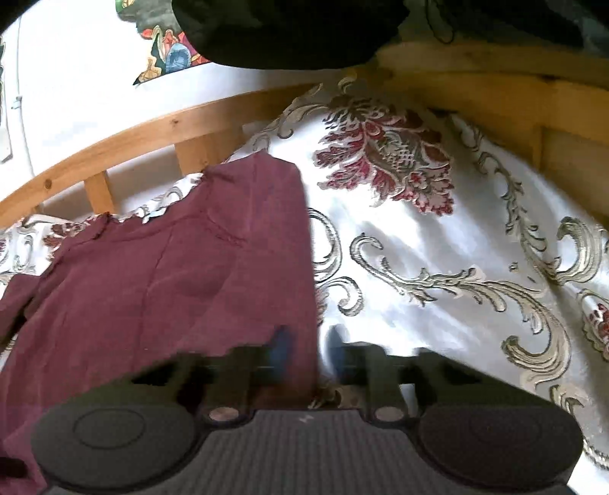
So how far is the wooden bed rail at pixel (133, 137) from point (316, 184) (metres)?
Approx. 0.351 metres
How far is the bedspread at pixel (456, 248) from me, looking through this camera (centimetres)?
Approx. 20.1 centimetres
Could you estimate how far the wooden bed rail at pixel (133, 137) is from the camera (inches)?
Approx. 14.6 inches
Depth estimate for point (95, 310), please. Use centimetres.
Approx. 22.8 centimetres
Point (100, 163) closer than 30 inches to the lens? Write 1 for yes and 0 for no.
1
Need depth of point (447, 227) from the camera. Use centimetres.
Approx. 21.4 centimetres
